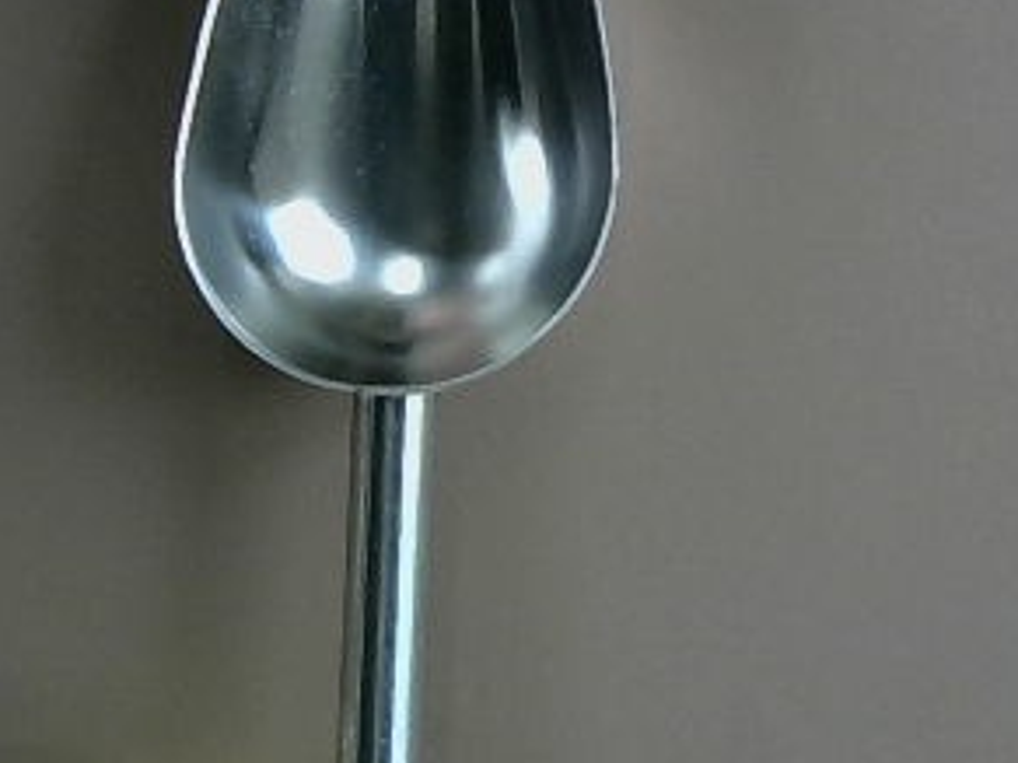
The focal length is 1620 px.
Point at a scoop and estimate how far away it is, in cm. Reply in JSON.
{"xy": [393, 89], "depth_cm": 38.0}
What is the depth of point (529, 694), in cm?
40.3
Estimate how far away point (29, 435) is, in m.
0.403
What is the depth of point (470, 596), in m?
0.402
